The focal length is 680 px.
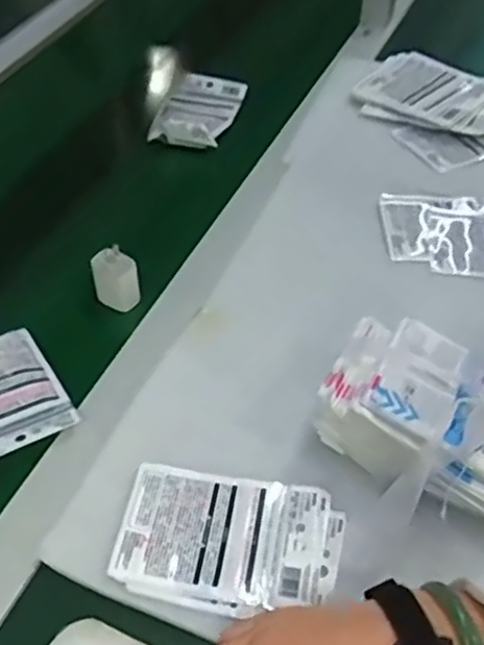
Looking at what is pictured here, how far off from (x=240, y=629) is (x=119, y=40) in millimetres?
1574

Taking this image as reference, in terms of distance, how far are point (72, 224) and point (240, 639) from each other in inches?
33.20

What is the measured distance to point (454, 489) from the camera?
48.2cm

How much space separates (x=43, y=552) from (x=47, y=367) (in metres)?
0.18

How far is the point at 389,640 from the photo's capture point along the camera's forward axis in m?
0.37

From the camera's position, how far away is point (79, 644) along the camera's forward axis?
43.2cm

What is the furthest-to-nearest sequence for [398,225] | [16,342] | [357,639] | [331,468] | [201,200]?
[201,200], [398,225], [16,342], [331,468], [357,639]

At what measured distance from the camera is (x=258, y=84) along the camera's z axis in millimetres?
1816

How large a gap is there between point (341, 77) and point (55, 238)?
501mm

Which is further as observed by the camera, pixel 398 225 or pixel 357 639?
pixel 398 225

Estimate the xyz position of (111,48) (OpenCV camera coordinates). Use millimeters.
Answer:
(-307, -628, 1690)

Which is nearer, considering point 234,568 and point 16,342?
point 234,568

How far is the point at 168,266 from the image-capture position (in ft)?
3.43

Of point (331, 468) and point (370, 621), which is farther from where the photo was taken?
point (331, 468)

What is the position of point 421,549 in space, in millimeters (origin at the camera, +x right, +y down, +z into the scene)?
(131, 166, 485)

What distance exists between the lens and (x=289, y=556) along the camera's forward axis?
0.47 metres

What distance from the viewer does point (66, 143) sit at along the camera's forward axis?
1.06 m

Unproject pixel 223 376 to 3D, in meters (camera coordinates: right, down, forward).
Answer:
(-0.016, 0.048, 0.588)

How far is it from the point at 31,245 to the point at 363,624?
36.35 inches

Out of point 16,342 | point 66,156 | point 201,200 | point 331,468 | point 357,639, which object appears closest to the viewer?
point 357,639

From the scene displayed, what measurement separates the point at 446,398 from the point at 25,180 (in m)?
0.82

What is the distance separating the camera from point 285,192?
2.494ft

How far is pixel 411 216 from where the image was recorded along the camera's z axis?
749 mm
